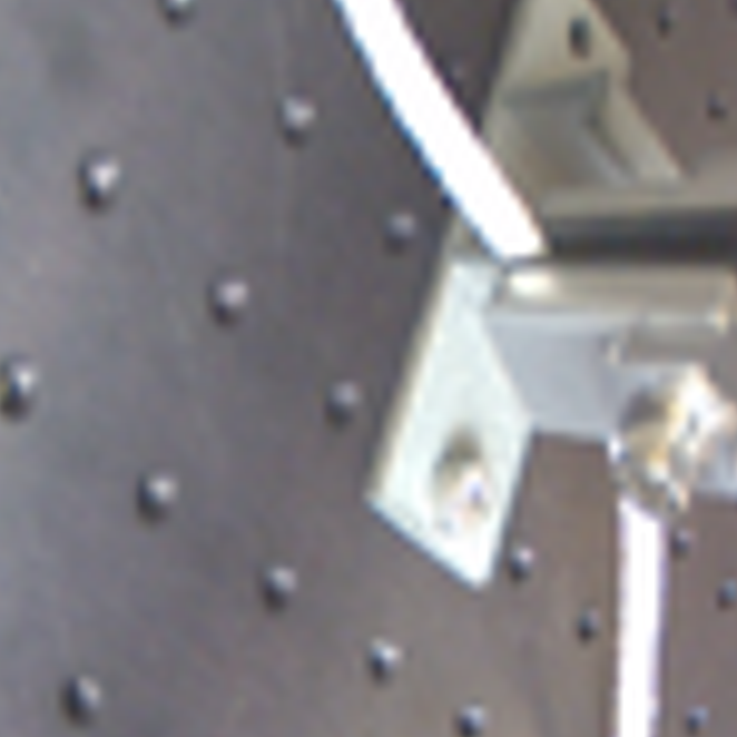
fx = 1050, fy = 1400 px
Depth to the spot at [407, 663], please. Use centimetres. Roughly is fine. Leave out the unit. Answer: 18
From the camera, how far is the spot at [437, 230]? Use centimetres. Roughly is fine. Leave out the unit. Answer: 18
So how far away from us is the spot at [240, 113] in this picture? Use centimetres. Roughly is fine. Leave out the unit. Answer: 15
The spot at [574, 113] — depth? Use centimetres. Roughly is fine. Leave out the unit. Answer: 17
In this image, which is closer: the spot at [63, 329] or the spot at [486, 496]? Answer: spot at [63, 329]
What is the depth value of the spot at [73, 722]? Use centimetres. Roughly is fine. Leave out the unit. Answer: 14
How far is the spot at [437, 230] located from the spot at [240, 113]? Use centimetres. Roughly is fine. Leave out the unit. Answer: 4
